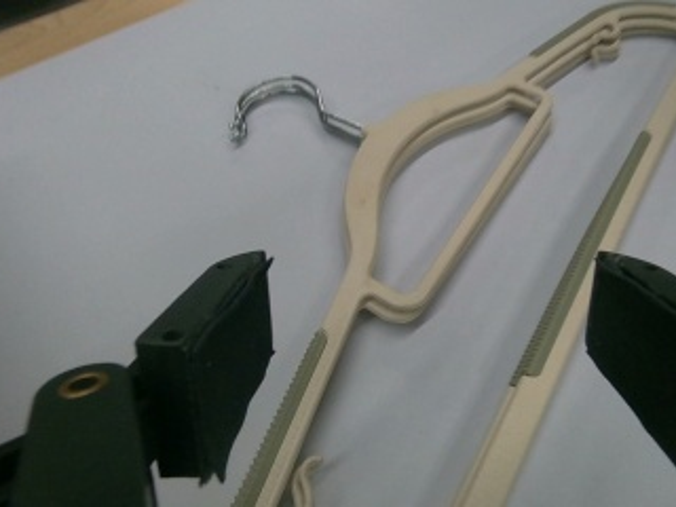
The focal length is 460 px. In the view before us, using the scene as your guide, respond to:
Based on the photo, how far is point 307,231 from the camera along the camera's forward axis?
0.22 meters

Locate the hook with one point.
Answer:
(282, 85)

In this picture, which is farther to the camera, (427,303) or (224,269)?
(427,303)

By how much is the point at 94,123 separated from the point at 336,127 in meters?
0.14

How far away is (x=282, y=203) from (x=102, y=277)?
0.09 metres

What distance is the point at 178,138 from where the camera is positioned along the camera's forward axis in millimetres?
265

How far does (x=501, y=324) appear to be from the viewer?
0.19 metres

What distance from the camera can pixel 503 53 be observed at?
28.5cm

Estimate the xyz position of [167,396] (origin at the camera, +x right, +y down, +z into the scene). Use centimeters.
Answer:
(-2.5, 2.1, 7.0)

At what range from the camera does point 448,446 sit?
16.5 centimetres

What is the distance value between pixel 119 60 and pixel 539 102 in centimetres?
26.3

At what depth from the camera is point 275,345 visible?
19.3cm

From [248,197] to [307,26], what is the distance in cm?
15.2

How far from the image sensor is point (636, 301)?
7.9cm

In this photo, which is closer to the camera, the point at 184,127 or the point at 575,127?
the point at 575,127

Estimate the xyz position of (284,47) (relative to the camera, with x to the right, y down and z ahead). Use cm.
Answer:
(-3.5, -13.5, 30.4)

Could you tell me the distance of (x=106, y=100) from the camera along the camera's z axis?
287mm

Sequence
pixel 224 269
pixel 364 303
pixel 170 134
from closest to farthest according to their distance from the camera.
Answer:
1. pixel 224 269
2. pixel 364 303
3. pixel 170 134
